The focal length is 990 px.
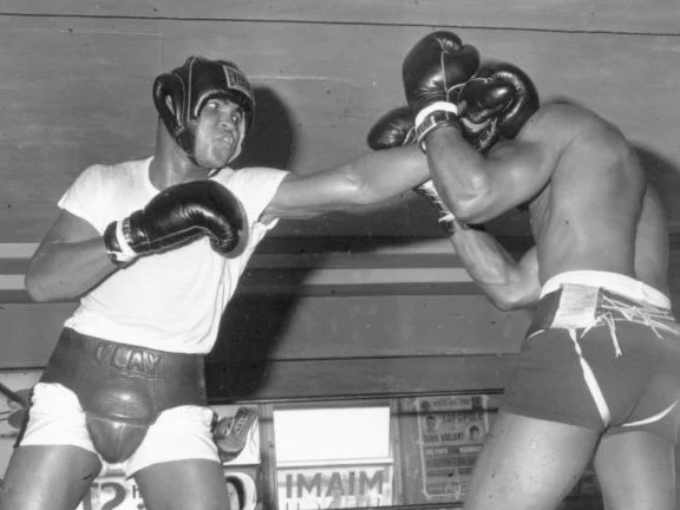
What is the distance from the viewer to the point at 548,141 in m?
2.48

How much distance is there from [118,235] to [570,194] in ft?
3.65

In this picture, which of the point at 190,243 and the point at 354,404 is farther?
the point at 354,404

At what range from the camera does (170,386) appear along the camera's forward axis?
8.37ft

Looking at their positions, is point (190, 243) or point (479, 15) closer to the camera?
point (190, 243)

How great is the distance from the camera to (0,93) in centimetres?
443

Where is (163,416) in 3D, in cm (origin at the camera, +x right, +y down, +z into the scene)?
(-45, 41, 253)

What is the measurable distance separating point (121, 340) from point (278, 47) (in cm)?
206

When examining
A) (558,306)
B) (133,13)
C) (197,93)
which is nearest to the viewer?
(558,306)

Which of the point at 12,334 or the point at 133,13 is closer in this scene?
the point at 133,13

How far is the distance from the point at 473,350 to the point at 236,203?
5.61m

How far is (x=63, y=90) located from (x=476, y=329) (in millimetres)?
4423

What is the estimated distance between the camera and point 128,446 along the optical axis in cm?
250

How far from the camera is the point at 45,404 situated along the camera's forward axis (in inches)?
98.0

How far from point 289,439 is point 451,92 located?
535 cm

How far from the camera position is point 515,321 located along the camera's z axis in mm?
7979

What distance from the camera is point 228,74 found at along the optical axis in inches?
108

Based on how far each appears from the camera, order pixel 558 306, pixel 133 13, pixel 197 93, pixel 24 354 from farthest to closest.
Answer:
pixel 24 354 → pixel 133 13 → pixel 197 93 → pixel 558 306

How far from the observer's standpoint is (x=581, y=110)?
256cm

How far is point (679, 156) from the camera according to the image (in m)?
5.54

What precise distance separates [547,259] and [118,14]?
2.26 m

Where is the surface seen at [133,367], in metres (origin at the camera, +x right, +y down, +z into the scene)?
(-0.53, 0.29, 2.53)

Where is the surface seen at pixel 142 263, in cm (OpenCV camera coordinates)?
(-52, 2, 260)
